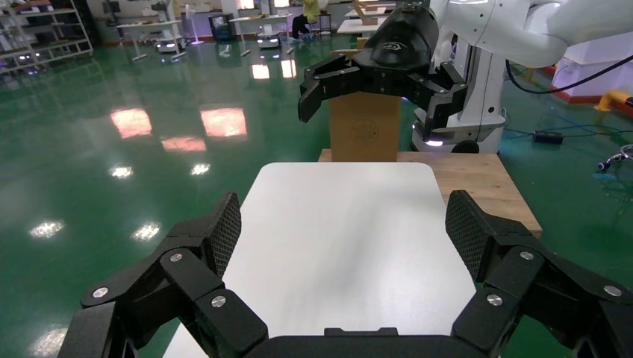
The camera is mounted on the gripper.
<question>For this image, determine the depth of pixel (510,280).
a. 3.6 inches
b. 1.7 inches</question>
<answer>a. 3.6 inches</answer>
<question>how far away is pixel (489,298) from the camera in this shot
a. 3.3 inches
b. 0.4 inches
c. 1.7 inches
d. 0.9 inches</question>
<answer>a. 3.3 inches</answer>
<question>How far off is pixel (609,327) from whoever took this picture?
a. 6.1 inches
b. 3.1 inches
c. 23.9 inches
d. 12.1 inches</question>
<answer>b. 3.1 inches</answer>
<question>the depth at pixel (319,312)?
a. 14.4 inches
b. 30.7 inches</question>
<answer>a. 14.4 inches</answer>
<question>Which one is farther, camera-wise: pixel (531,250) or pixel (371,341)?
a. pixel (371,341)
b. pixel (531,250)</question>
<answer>b. pixel (531,250)</answer>
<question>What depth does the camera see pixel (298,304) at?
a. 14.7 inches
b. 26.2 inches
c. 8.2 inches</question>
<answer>a. 14.7 inches</answer>
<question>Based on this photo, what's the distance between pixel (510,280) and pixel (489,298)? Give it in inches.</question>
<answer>0.5 inches</answer>
